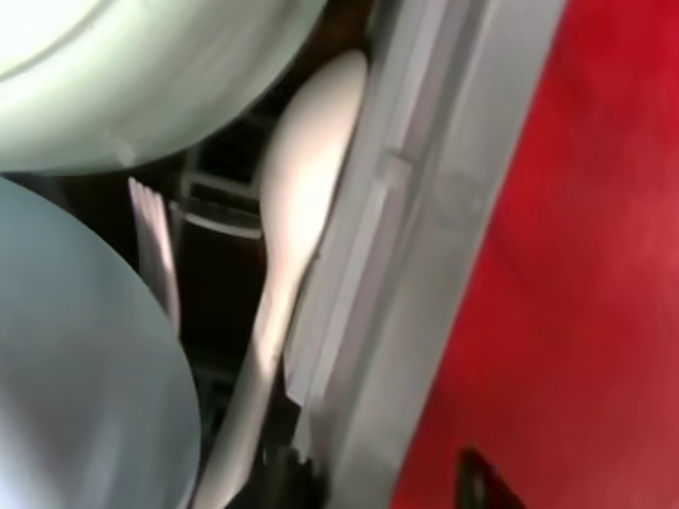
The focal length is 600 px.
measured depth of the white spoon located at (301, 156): 12.5 cm.
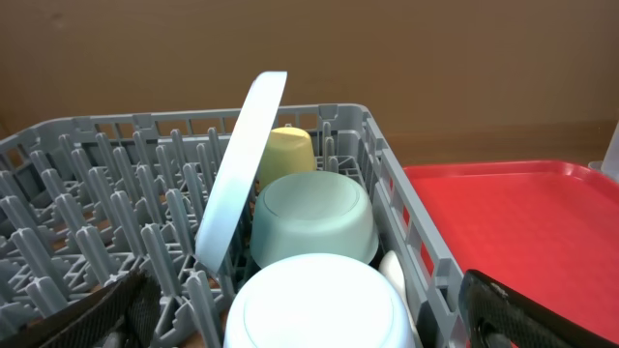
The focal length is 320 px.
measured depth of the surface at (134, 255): 32.4 cm.
